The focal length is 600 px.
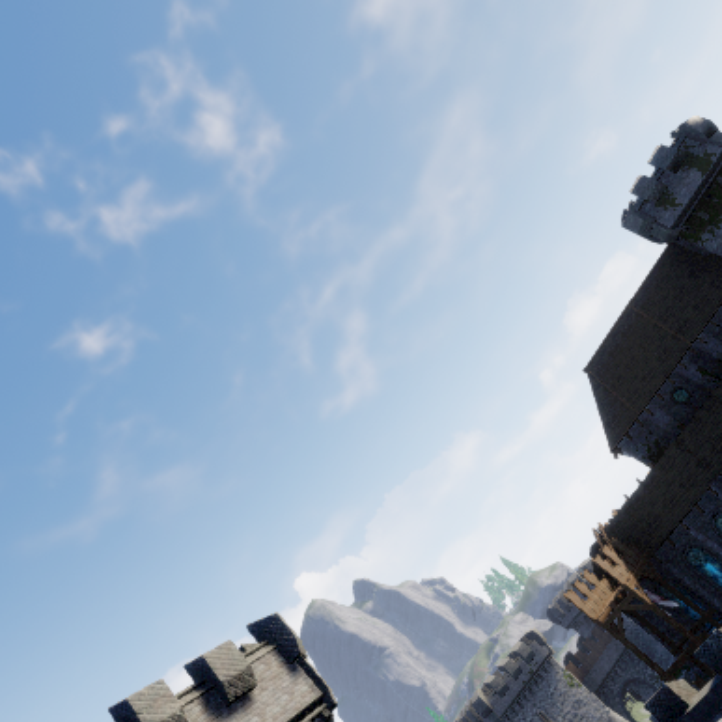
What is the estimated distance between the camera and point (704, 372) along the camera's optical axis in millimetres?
42318

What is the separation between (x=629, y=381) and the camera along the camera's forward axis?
45.9 meters

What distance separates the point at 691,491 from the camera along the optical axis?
4053 centimetres

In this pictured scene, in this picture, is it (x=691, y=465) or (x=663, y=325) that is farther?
(x=663, y=325)

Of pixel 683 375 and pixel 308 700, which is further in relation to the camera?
pixel 683 375

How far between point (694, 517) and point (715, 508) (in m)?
1.39

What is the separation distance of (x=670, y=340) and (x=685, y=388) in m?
3.54

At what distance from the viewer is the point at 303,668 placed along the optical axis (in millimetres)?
22651

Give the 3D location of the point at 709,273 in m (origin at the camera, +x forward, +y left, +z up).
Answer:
(42.53, -23.81, 6.05)

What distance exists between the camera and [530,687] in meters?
66.4

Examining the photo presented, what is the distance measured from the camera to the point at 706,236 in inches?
1652

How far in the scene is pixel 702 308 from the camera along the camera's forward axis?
42.3 meters

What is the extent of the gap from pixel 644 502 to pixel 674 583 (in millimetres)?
5381

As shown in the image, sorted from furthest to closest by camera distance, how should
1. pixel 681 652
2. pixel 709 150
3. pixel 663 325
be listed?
pixel 663 325 → pixel 709 150 → pixel 681 652

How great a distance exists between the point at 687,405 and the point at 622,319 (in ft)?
27.2

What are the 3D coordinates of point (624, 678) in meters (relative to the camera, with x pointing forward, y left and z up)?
(71.33, -30.18, -36.76)

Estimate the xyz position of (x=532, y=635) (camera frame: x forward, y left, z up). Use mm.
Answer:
(69659, -19308, -31327)

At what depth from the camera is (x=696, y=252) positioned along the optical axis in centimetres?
4380

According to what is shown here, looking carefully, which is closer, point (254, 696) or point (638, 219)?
point (254, 696)

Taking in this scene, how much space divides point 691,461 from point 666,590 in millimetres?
8991

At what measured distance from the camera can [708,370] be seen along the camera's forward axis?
42.4 m

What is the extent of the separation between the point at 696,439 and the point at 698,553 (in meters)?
7.44

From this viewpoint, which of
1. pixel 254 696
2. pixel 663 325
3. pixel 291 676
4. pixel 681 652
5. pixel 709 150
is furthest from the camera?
pixel 663 325
